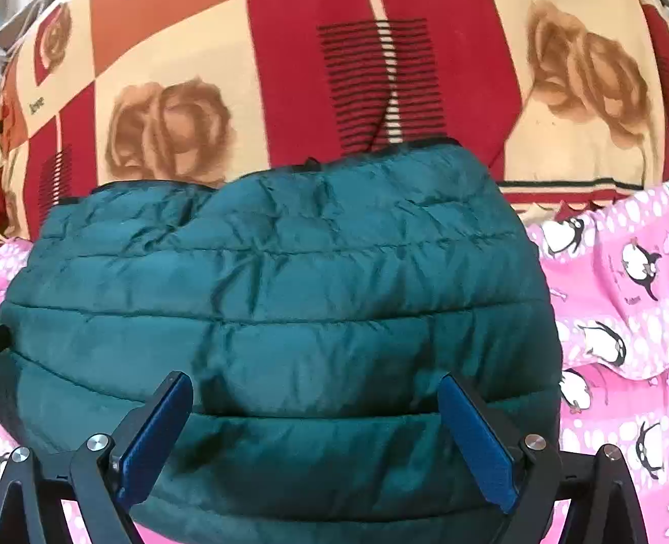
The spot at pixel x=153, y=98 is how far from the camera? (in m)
around 0.29 m
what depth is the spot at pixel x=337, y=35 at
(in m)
around 0.25 m
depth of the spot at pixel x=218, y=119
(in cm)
around 29 cm
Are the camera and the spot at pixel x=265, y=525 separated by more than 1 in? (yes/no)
yes
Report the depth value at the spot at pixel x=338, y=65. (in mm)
around 256 mm
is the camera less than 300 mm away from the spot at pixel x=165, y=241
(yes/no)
yes
